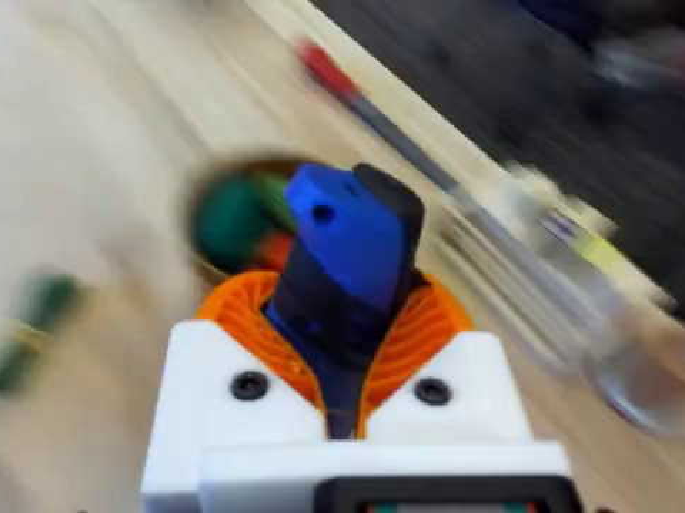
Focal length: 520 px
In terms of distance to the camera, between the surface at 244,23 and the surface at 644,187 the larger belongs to the surface at 644,187.
